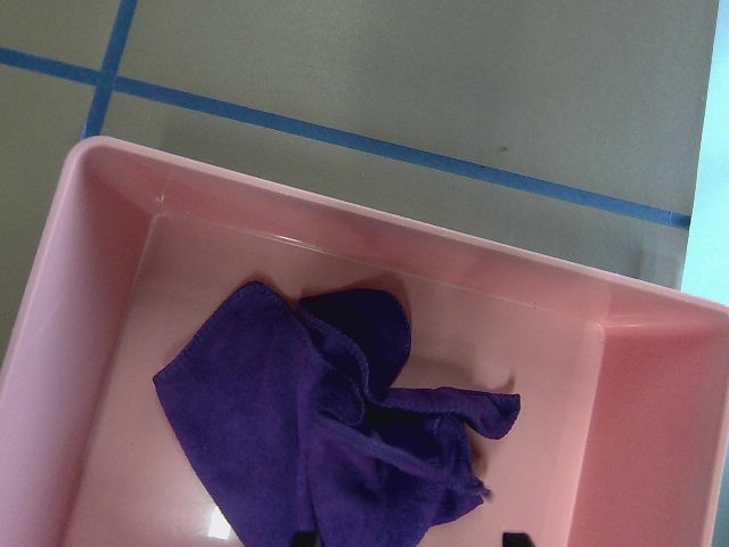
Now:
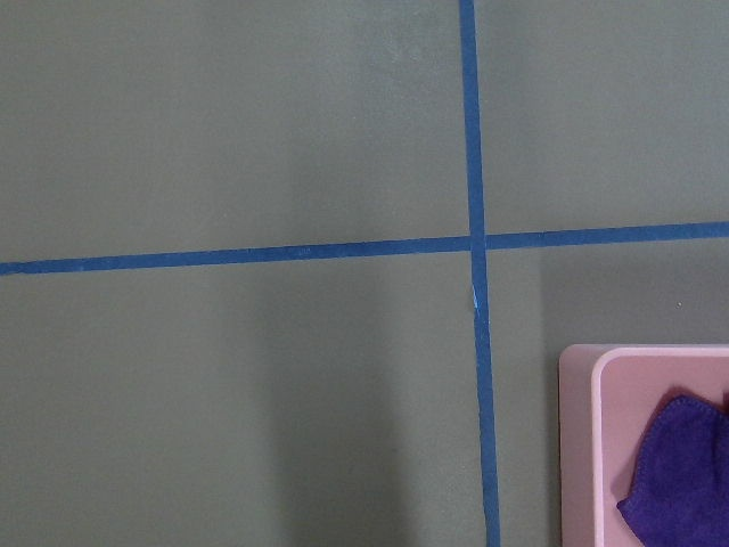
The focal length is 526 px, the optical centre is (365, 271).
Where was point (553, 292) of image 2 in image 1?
[168, 152]
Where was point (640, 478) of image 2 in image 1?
[189, 354]
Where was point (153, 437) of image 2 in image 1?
out of view
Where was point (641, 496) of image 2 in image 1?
[179, 370]
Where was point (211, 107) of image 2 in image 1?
out of view
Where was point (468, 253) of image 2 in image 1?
[93, 88]
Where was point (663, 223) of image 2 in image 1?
[296, 117]
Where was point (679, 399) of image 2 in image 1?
[253, 284]
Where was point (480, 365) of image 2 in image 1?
hidden
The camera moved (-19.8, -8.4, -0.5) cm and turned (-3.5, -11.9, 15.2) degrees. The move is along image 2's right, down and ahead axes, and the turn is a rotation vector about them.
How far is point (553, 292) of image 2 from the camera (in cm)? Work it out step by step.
Match in image 1: (168, 152)
Lens distortion: small
Corrected for the turn = (168, 152) rotated by (3.5, 11.9, -15.2) degrees = (256, 166)
Shift in x = 256 - 553 = -297 px
Pixels from centre = 256 - 365 = -109 px
Depth = (focal length * move right - pixels from centre * move ahead) / shift = (526 * (-19.8) - (-109) * (-0.5)) / (-297) = (-10414.8 - 54.5) / (-297) = -10469.3 / (-297) = 35.3 cm
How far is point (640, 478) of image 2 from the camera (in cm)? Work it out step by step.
Match in image 1: (189, 354)
Lens distortion: small
Corrected for the turn = (189, 354) rotated by (3.5, 11.9, -15.2) degrees = (326, 346)
Shift in x = 326 - 640 = -314 px
Pixels from centre = 326 - 365 = -39 px
Depth = (focal length * move right - pixels from centre * move ahead) / shift = (526 * (-19.8) - (-39) * (-0.5)) / (-314) = (-10414.8 - 19.5) / (-314) = -10434.3 / (-314) = 33.2 cm
